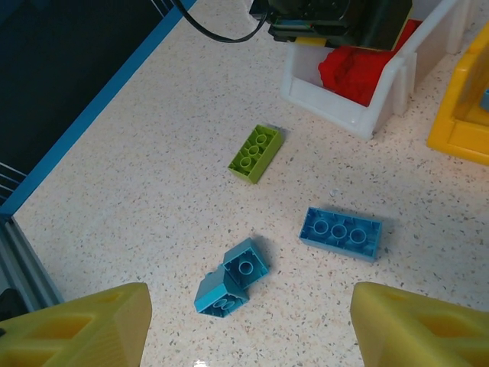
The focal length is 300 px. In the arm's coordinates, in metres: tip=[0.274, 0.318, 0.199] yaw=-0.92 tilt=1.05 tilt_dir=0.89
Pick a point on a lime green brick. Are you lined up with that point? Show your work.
Lime green brick: at (262, 145)
Spot straight below the gripper: (337, 338)
Gap right in the image ~ -0.049 m
Gap up in the image ~ 0.195 m
Image right, in the arm's axes = (cos(yaw), sin(yaw)) = (cos(-0.92), sin(-0.92)) = (0.606, -0.796)
Image up, in the arm's axes = (-sin(yaw), cos(yaw)) = (0.796, 0.606)
Move = gap right * image right + gap up * image up = -0.049 * (0.606, -0.796) + 0.195 * (0.796, 0.606) = (0.126, 0.157) m
Goal = tip + move = (0.274, 0.318) + (0.126, 0.157) = (0.400, 0.475) m
Length of the move = sqrt(0.126**2 + 0.157**2) = 0.201 m
Lined up (within 0.02 m)? 0.201 >= 0.02, so no
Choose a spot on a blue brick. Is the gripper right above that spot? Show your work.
Blue brick: at (335, 232)
Spot straight below the gripper: (337, 338)
Gap right in the image ~ 0.013 m
Gap up in the image ~ 0.082 m
Image right, in the arm's axes = (cos(yaw), sin(yaw)) = (cos(-0.92), sin(-0.92)) = (0.606, -0.796)
Image up, in the arm's axes = (-sin(yaw), cos(yaw)) = (0.796, 0.606)
Move = gap right * image right + gap up * image up = 0.013 * (0.606, -0.796) + 0.082 * (0.796, 0.606) = (0.073, 0.039) m
Goal = tip + move = (0.274, 0.318) + (0.073, 0.039) = (0.347, 0.357) m
Length of the move = sqrt(0.073**2 + 0.039**2) = 0.083 m
Lined up (within 0.02 m)? 0.083 >= 0.02, so no
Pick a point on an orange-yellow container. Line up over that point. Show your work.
Orange-yellow container: at (459, 134)
Spot straight below the gripper: (337, 338)
Gap right in the image ~ 0.123 m
Gap up in the image ~ 0.138 m
Image right, in the arm's axes = (cos(yaw), sin(yaw)) = (cos(-0.92), sin(-0.92)) = (0.606, -0.796)
Image up, in the arm's axes = (-sin(yaw), cos(yaw)) = (0.796, 0.606)
Move = gap right * image right + gap up * image up = 0.123 * (0.606, -0.796) + 0.138 * (0.796, 0.606) = (0.184, -0.014) m
Goal = tip + move = (0.274, 0.318) + (0.184, -0.014) = (0.458, 0.304) m
Length of the move = sqrt(0.184**2 + (-0.014)**2) = 0.185 m
Lined up before the move (within 0.02 m)? 0.185 >= 0.02, so no
